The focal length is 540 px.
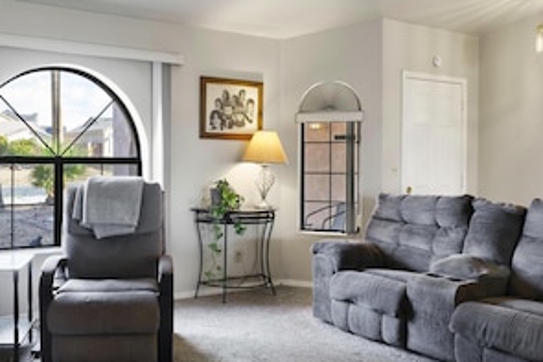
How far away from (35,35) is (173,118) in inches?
56.1

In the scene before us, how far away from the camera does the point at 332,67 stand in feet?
17.2

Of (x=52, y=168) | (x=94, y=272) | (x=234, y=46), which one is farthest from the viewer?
(x=234, y=46)

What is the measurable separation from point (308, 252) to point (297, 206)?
0.45 metres

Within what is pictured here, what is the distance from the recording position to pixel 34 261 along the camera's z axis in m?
3.91

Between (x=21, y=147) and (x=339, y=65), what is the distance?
2.97 meters

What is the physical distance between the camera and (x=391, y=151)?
16.6 feet

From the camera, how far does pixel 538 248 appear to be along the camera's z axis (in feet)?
12.0

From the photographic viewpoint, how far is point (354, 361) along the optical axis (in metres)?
3.47

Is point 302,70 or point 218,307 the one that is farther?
point 302,70

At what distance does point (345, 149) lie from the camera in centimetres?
527

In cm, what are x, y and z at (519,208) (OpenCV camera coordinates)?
(150, 17, 386)

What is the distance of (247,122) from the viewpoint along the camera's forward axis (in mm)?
5307

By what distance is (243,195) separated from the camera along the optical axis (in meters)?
5.30

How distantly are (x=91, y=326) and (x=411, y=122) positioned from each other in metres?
3.51

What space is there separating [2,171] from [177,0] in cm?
194

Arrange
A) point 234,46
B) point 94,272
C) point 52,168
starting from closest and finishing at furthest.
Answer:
point 94,272, point 52,168, point 234,46

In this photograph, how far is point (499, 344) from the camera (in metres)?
3.17

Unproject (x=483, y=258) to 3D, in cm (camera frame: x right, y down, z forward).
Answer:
(125, 47, 375)

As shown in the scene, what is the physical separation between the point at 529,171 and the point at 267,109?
2.36 metres

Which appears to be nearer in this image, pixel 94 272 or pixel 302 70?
pixel 94 272

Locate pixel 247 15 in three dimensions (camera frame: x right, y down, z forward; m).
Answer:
(-0.23, -1.43, 4.65)

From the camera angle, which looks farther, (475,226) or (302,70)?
(302,70)
